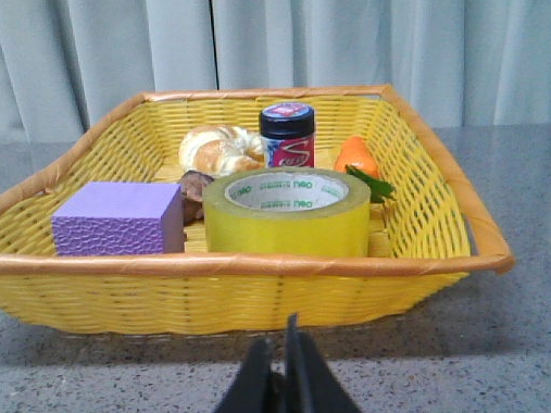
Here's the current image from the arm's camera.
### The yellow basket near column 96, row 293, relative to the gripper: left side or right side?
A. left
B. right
A.

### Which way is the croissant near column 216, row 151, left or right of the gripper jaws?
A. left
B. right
A.

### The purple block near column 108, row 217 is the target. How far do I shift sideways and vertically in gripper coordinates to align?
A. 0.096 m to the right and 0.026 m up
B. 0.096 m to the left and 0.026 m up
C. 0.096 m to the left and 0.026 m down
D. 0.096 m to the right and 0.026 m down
C.

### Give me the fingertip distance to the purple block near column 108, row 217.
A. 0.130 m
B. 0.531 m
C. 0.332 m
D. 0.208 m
D.

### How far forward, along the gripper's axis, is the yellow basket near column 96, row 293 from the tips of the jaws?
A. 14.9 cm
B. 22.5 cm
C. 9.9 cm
A.

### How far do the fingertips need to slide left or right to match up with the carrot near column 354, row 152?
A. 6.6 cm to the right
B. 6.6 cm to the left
A.

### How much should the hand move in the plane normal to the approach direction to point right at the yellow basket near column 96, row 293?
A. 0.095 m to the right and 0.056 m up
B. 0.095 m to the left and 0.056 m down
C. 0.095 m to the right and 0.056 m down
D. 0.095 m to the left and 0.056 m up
B.

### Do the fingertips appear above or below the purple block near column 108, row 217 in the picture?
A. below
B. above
A.

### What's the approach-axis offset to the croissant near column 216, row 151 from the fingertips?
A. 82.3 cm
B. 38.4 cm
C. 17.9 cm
B.

